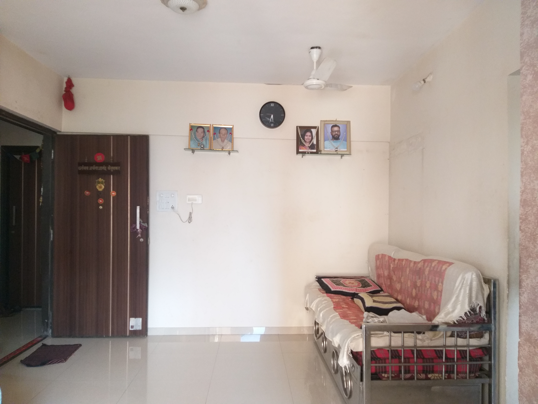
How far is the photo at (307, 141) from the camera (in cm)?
423.7
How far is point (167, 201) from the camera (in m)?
4.200
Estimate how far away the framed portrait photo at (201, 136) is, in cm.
418.1
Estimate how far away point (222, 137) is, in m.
4.239
